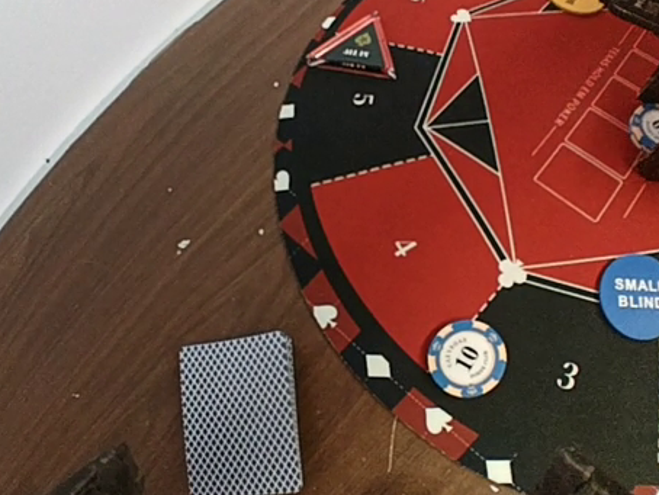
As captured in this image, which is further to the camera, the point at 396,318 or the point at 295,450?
the point at 396,318

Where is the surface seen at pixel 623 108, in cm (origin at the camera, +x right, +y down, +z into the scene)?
(19.6, -9.1, 27.6)

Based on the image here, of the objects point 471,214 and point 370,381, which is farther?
point 471,214

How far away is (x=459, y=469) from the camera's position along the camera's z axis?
0.22 metres

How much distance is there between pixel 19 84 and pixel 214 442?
0.33m

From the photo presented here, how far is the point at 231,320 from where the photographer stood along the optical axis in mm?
284

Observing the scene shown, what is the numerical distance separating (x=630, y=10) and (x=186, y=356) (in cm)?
28.7

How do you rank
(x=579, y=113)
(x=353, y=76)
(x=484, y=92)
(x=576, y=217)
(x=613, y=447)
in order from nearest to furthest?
(x=613, y=447), (x=576, y=217), (x=579, y=113), (x=484, y=92), (x=353, y=76)

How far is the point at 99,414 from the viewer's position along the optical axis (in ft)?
0.92

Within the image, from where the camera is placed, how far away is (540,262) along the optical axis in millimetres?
252

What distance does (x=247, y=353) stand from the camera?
0.847 ft

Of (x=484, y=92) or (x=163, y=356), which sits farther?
(x=484, y=92)

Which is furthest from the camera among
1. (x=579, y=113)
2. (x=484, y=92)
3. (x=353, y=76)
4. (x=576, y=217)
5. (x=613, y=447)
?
(x=353, y=76)

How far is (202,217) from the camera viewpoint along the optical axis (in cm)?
31.9

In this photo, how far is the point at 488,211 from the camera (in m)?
0.27

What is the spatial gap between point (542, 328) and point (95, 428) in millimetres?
274

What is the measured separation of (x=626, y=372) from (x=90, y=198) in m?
0.38

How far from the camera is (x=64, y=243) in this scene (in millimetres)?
343

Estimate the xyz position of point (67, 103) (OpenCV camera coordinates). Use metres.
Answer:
(-0.242, -0.130, 0.393)

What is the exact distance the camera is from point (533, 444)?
0.22 metres

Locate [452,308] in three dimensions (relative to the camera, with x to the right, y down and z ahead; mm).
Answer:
(65, 33, 254)

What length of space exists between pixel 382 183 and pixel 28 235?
0.962ft

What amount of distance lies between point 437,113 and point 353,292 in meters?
0.13
